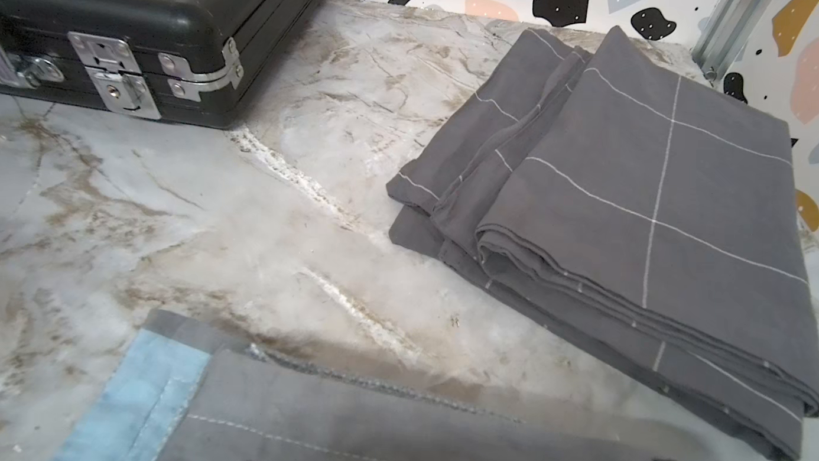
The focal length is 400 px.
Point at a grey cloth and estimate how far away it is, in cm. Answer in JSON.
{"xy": [617, 208], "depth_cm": 21.3}
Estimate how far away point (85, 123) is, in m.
0.223
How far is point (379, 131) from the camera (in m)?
0.253
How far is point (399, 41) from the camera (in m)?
0.325
